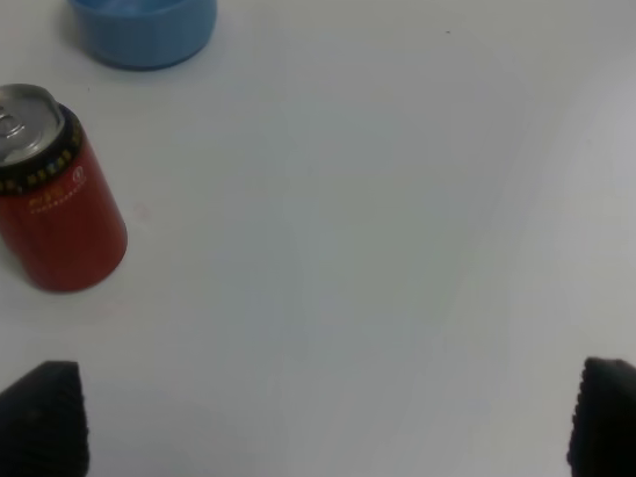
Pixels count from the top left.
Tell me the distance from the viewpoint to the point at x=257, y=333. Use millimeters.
415 millimeters
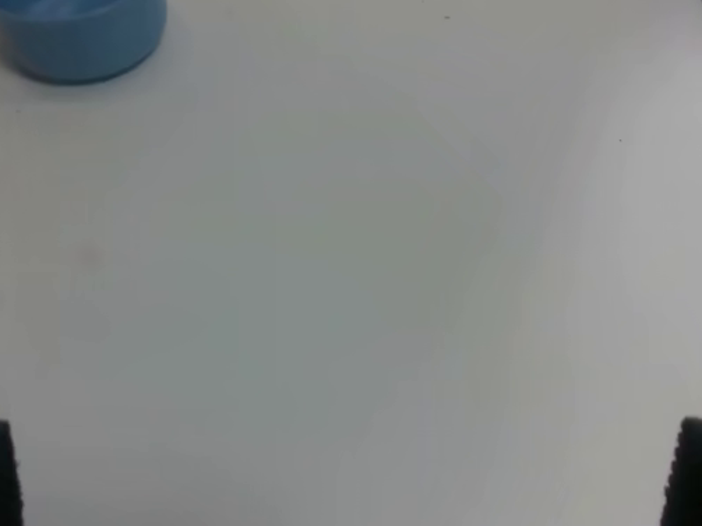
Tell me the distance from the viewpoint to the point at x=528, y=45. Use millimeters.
574 millimeters
